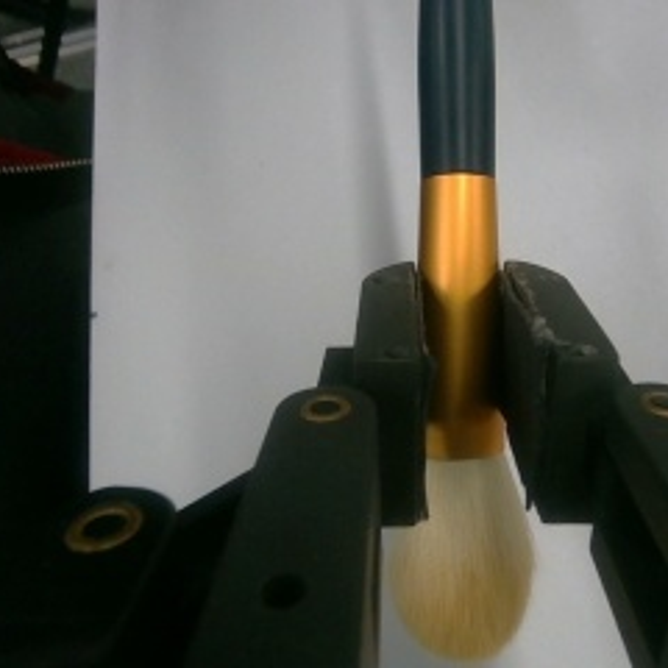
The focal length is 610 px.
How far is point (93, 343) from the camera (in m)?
0.21
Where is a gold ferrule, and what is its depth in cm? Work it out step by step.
Pixel: (460, 229)
Endpoints: (455, 173), (463, 457)
Size in the image = √((463 − 455)² + (457 − 173)²) = 284 px
Physical size ≈ 4.2 cm
Distance from the camera = focal length × physical size / size in the image = 610 × 4.2 / 284 = 9.0 cm
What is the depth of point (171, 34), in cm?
26.0
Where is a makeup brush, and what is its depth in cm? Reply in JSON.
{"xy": [460, 563], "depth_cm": 9.1}
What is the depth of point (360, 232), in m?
0.21
